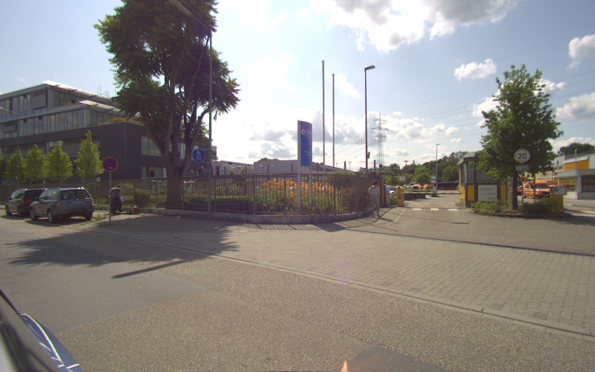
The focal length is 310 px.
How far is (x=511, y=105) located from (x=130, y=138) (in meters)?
38.7

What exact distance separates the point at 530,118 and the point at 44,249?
63.1 ft

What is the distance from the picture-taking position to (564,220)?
12.4 metres

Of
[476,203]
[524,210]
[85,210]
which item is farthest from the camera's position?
[476,203]

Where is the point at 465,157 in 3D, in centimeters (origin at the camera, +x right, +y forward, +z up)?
(1085, 1944, 168)

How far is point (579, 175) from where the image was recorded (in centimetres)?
3373

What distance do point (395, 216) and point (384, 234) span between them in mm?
5880

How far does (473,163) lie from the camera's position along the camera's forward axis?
19.0 metres

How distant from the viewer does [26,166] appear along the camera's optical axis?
30.6 m

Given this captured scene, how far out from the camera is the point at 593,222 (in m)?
11.7

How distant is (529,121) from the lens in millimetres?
14992

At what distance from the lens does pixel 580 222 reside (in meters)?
11.7

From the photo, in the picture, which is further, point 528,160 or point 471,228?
point 528,160

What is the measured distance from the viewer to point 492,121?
14449 mm

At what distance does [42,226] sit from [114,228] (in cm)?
535

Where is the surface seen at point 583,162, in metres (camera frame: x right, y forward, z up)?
(39.02, 41.51, 2.91)

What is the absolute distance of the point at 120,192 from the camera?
57.1 feet

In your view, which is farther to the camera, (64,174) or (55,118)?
(55,118)

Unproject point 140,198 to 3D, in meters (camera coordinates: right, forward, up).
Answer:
(-9.02, 18.32, -0.76)

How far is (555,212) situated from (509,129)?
412 cm

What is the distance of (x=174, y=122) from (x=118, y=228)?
277 inches

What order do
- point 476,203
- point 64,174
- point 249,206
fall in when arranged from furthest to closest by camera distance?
1. point 64,174
2. point 476,203
3. point 249,206

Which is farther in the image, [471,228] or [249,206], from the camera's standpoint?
[249,206]
